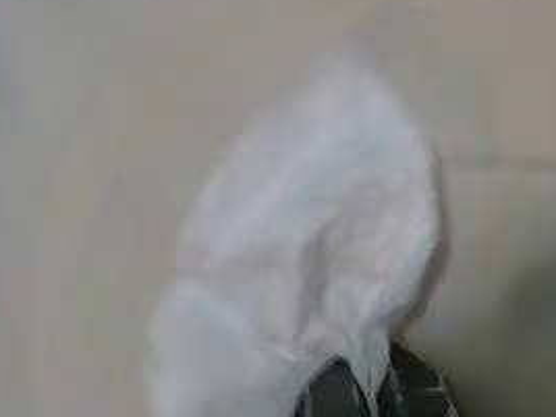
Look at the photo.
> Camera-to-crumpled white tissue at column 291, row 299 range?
About 104 mm.
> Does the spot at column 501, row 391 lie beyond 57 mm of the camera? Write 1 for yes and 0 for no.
1
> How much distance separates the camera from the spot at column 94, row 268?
About 159 mm.
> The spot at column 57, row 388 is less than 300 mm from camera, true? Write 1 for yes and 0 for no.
1
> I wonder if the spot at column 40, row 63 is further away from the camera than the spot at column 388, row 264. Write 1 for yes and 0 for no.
1
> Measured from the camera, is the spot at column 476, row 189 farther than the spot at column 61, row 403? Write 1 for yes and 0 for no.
0
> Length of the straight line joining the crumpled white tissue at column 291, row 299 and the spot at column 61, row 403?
About 71 mm.
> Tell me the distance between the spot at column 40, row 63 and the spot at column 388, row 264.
About 110 mm.
